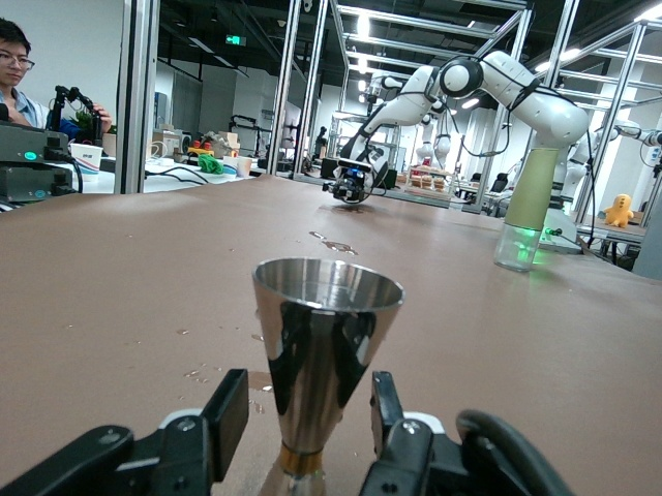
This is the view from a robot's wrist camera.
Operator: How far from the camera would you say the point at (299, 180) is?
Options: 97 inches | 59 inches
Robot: 97 inches
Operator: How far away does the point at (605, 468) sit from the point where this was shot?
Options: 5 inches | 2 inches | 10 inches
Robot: 10 inches
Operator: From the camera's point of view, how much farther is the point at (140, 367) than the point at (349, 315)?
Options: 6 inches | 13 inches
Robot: 6 inches
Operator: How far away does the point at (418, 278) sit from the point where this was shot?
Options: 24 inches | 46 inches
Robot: 24 inches
